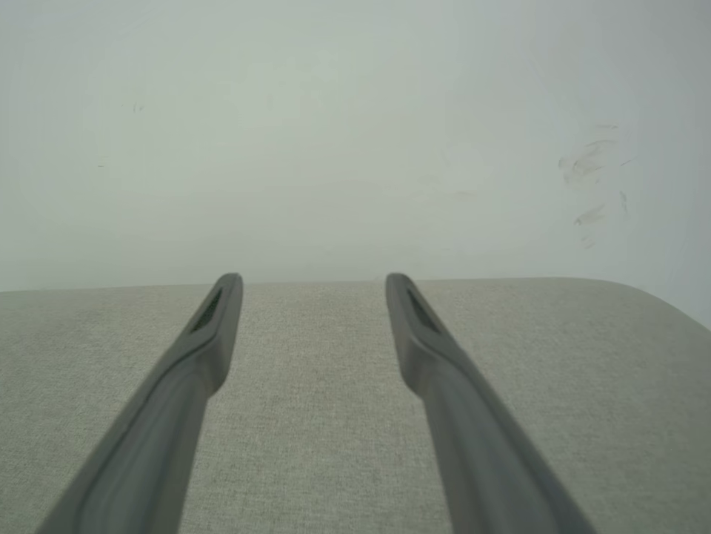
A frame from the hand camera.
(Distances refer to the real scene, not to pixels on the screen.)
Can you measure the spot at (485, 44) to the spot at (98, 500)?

roughly 65.4 cm

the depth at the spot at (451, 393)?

roughly 7.2 cm

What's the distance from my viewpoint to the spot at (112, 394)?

roughly 28.4 cm

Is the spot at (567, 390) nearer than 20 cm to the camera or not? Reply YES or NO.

NO

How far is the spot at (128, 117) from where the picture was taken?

roughly 57.4 cm

